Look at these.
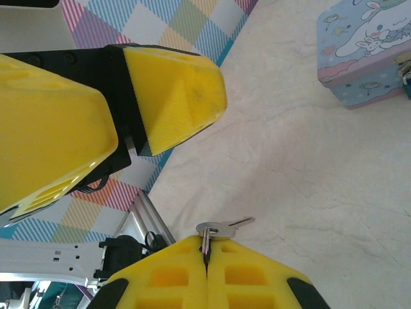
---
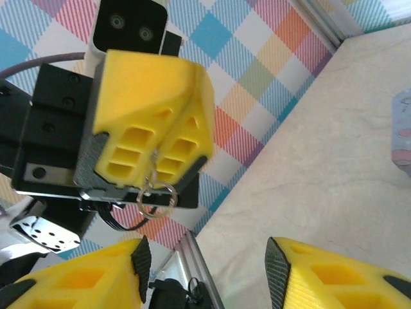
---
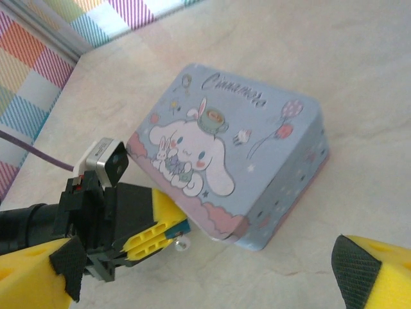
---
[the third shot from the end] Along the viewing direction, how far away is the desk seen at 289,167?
Close to 0.391 metres.
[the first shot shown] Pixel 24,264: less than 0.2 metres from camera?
No.
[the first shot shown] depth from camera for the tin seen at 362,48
Approximately 0.287 metres.
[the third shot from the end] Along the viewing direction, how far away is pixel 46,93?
Somewhere near 0.057 metres.
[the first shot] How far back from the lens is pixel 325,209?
It's 0.323 metres away.
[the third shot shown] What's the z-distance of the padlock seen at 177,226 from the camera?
Close to 0.232 metres.
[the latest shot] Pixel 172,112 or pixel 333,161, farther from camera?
I'd go with pixel 172,112.
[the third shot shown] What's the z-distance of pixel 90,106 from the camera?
Maybe 0.561 metres.
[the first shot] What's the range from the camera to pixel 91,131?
I'd say 0.062 metres.
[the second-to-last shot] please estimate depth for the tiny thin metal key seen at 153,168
0.109 metres or so.
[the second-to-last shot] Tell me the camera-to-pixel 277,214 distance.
Pixel 277,214 sits about 0.523 metres away.
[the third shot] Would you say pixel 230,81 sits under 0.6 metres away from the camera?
Yes.
